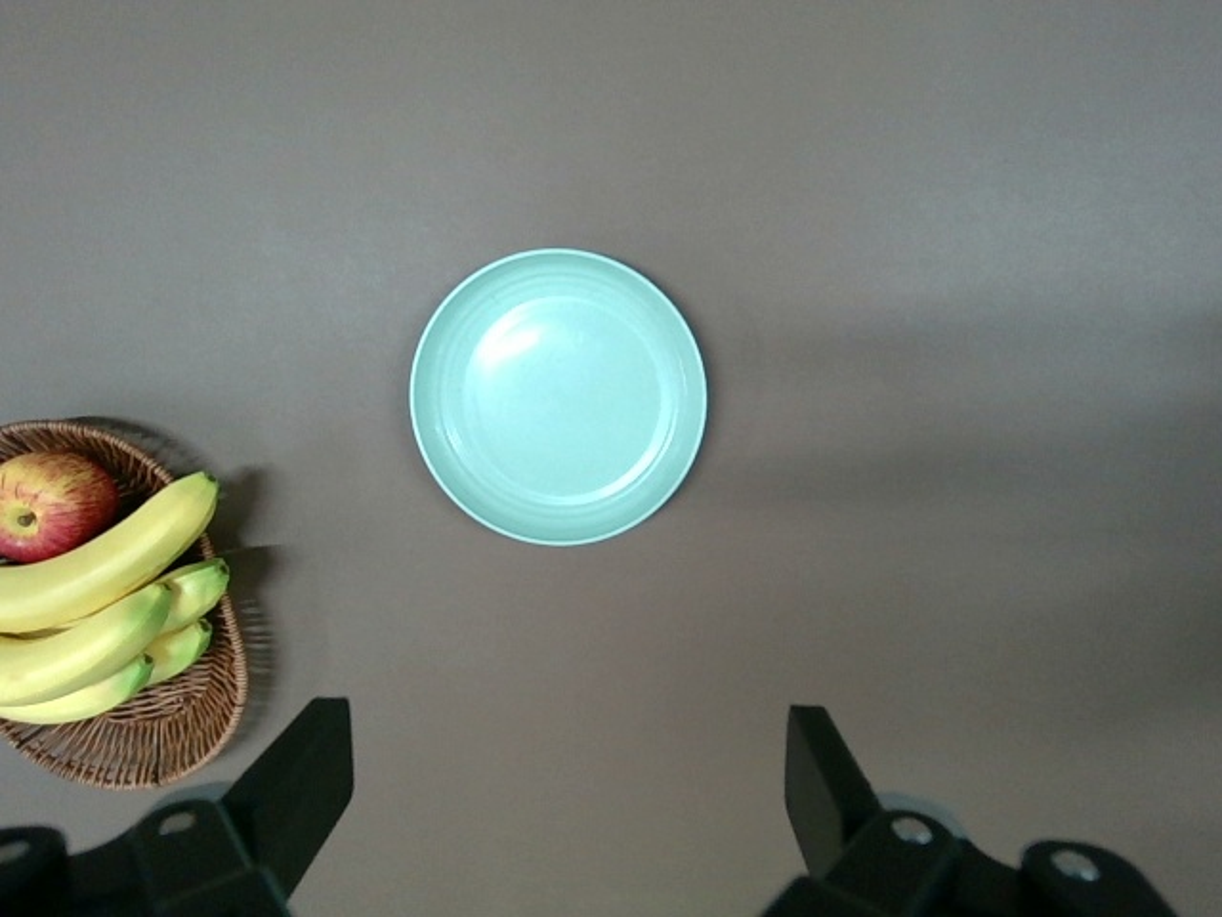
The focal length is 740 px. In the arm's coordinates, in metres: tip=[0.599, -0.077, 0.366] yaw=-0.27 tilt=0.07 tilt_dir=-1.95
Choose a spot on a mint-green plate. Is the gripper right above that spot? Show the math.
Mint-green plate: at (558, 371)
Spot straight below the gripper: (606, 472)
Error right in the image ≈ -0.032 m
Error up in the image ≈ 0.071 m
Image right, in the arm's axes = (cos(yaw), sin(yaw)) = (cos(-0.27), sin(-0.27)) = (0.964, -0.267)
Image up, in the arm's axes = (-sin(yaw), cos(yaw)) = (0.267, 0.964)
Move = error right × image right + error up × image up = -0.032 × (0.964, -0.267) + 0.071 × (0.267, 0.964) = (-0.012, 0.077) m
New position = tip + move = (0.599, -0.077) + (-0.012, 0.077) = (0.587, 0.000) m
Distance to move = √((-0.012)² + 0.077²) = 0.078 m
Lined up (within 0.02 m)? 0.078 ≥ 0.02, so no
